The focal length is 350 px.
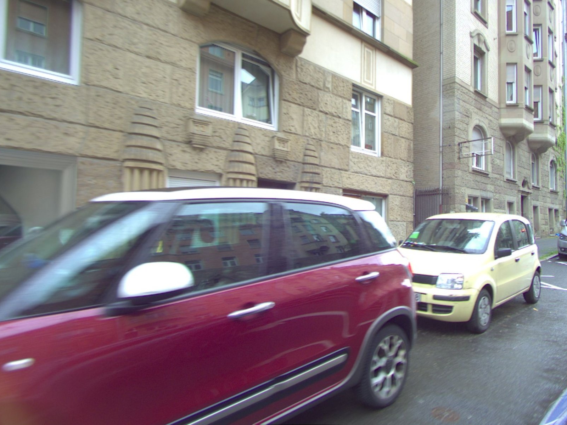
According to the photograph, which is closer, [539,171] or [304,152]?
[304,152]

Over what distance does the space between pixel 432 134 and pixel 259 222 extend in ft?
44.5

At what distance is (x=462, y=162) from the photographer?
1321 cm

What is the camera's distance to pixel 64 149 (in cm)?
536

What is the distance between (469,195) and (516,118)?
16.2 feet

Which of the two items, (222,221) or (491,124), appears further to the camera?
(491,124)

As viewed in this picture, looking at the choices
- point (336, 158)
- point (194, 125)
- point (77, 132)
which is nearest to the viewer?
point (77, 132)

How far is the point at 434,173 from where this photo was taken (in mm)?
13711

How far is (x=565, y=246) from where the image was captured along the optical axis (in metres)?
11.0

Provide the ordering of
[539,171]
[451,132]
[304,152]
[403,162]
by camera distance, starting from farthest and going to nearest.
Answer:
[539,171] > [451,132] > [403,162] > [304,152]

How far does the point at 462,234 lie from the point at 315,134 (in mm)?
3946

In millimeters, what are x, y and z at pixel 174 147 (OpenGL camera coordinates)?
(-1940, 1114, -6357)

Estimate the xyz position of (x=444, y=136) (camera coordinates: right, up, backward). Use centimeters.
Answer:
(629, 287, -1344)

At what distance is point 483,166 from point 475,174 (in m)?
1.46

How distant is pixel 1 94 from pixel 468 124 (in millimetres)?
14262

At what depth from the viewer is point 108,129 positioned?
18.8ft

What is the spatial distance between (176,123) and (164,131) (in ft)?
0.89

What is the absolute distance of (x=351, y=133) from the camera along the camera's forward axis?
9.43m

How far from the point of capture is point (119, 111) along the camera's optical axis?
5.82 m

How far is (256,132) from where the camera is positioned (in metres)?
7.47

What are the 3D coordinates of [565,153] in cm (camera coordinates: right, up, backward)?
(2139, 432, -2563)

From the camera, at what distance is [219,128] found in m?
6.94

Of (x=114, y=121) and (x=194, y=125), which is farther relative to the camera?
(x=194, y=125)
